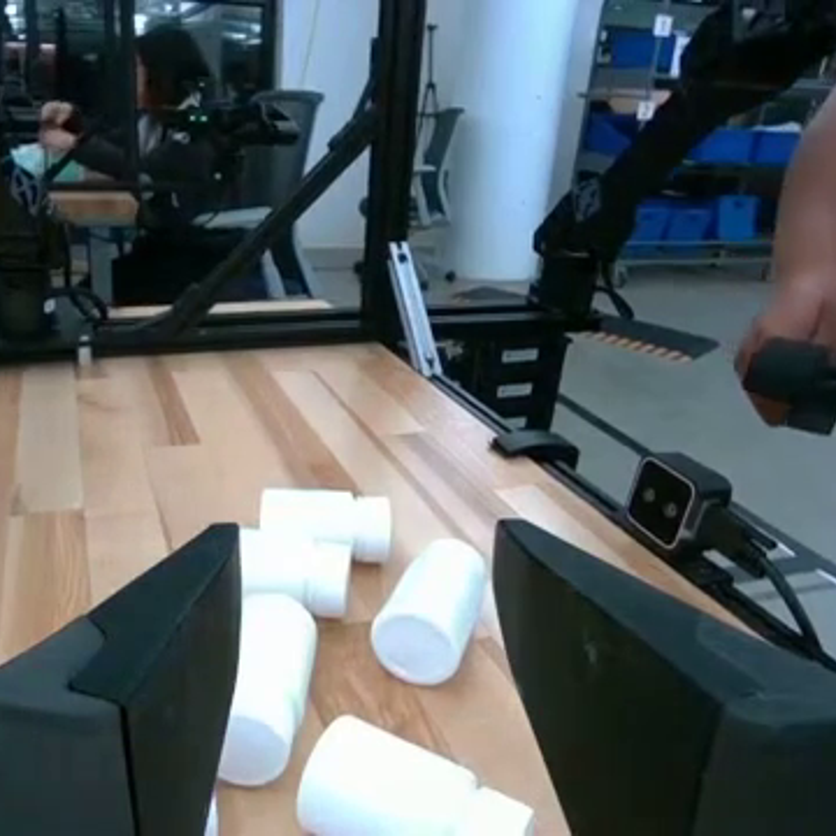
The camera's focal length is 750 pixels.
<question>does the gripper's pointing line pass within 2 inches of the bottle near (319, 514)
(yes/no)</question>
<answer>No.</answer>
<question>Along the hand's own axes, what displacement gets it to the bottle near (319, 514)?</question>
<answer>Left by 0.2 inches / down by 5.0 inches / forward by 10.5 inches.</answer>
